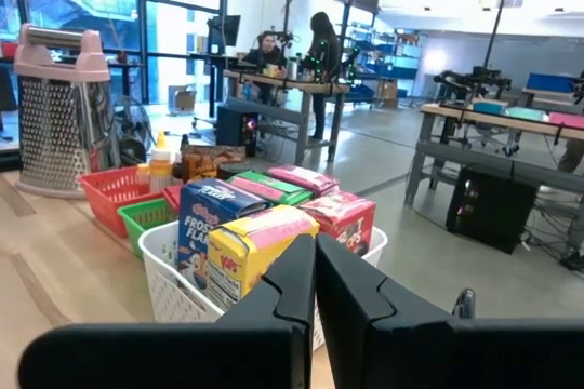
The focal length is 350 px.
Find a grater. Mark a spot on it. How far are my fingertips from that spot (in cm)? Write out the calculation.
Where the fingertips would meet: at (323, 255), depth ≈ 10.9 cm
Grater: at (69, 149), depth ≈ 53.2 cm
Forward = object depth − fingertip depth = 53.2 − 10.9 = 42.3 cm
Right of the fingertips ≈ -34.6 cm
Down from the fingertips ≈ -8.8 cm
Distance = √(forward² + right² + down²) = √(42.3² + (-34.6)² + (-8.8)²) = 55.4 cm
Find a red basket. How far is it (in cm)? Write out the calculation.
Location: (110, 185)
Opposite edges: (95, 215), (136, 174)
Size in the image = √((136 − 95)² + (215 − 174)²) = 58 px
Real size ≈ 8.2 cm
Depth = focal length × real size ÷ size in the image = 350 × 8.2 ÷ 58 = 49.5 cm
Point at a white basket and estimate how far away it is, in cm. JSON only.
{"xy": [183, 306], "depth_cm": 25.4}
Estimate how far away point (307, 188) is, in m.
0.325
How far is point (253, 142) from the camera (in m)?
2.762
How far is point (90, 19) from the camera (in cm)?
322.8
